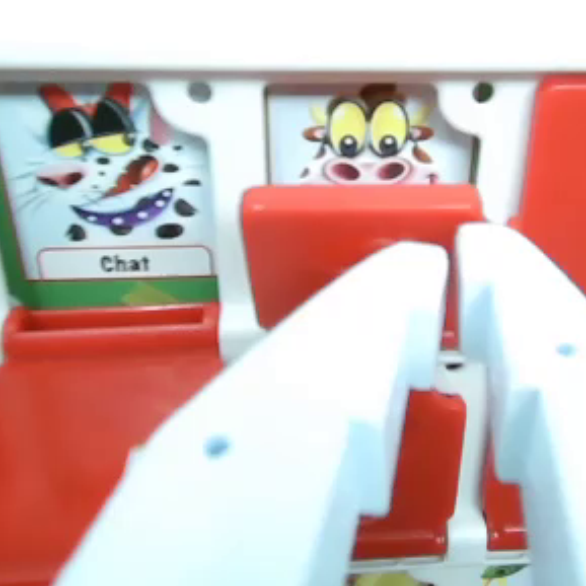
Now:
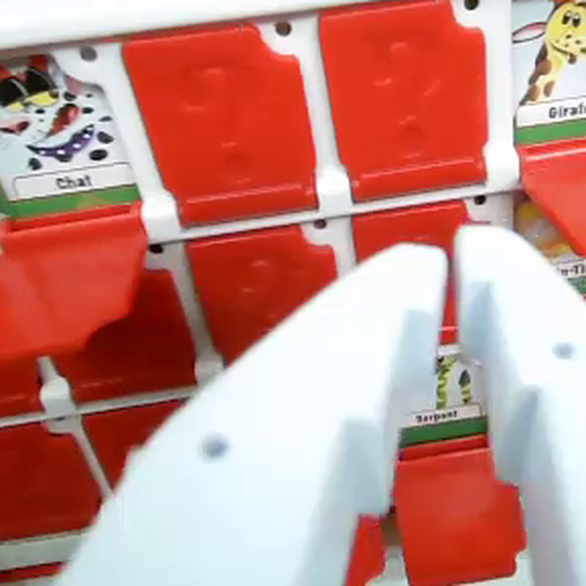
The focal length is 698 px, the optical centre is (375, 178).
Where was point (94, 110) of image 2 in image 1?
[179, 169]
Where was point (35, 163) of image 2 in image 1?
[77, 231]
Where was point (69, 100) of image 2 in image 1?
[149, 151]
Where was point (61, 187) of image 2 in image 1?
[106, 269]
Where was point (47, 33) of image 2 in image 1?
[146, 55]
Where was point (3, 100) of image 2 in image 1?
[54, 138]
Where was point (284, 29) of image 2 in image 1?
[484, 93]
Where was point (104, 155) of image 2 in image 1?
[178, 232]
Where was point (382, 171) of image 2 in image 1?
hidden
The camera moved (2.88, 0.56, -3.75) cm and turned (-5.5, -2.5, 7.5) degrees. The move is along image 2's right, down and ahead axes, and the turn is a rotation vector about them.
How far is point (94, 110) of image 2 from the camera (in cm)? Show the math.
In image 1: (179, 169)
Lens distortion: small
Corrected for the turn = (179, 169) rotated by (5.5, 2.5, -7.5) degrees = (207, 126)
Disparity in x = 207 - 94 = 113 px
Pixels from centre = 207 - 375 = -168 px
Depth = (focal length * move right - pixels from centre * move ahead) / disparity = (698 * 2.88 - (-168) * (-3.75)) / 113 = (2010.24 - 630) / 113 = 1380.24 / 113 = 12.2 cm
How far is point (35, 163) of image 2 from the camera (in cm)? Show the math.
In image 1: (77, 231)
Lens distortion: small
Corrected for the turn = (77, 231) rotated by (5.5, 2.5, -7.5) degrees = (119, 199)
Disparity in x = 119 - 35 = 84 px
Pixels from centre = 119 - 375 = -256 px
Depth = (focal length * move right - pixels from centre * move ahead) / disparity = (698 * 2.88 - (-256) * (-3.75)) / 84 = (2010.24 - 960) / 84 = 1050.24 / 84 = 12.5 cm
